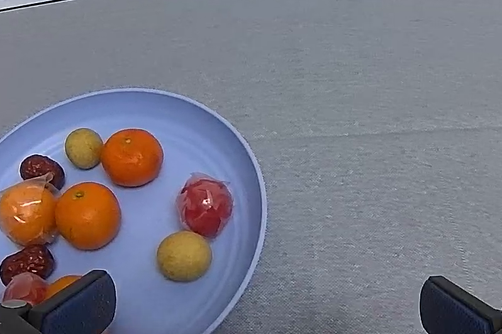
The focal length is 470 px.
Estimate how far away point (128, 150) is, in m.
0.274
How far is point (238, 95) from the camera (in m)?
0.338
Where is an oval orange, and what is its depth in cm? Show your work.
Pixel: (131, 156)
Opposite edges: (100, 157), (163, 157)
Apparent size = 163 - 100 = 63 px
True size ~ 3.9 cm
Distance from the camera = focal length * true size / apparent size = 470 * 3.9 / 63 = 29.1 cm
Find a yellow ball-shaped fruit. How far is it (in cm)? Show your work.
Pixel: (183, 255)
Opposite edges: (156, 256), (211, 256)
Apparent size = 211 - 156 = 55 px
True size ~ 2.9 cm
Distance from the camera = focal length * true size / apparent size = 470 * 2.9 / 55 = 24.8 cm
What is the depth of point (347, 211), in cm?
27.1
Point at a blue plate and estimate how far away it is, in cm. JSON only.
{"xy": [162, 320], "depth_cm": 23.1}
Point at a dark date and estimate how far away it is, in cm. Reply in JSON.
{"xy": [36, 260], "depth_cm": 23.8}
